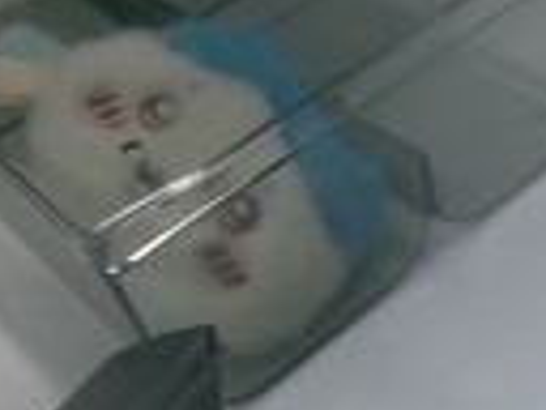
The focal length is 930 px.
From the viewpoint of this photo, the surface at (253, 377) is 17.2 cm away.
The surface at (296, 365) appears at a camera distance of 17.6 cm.
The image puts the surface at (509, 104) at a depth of 17.9 cm.
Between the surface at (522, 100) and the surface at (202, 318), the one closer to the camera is the surface at (202, 318).
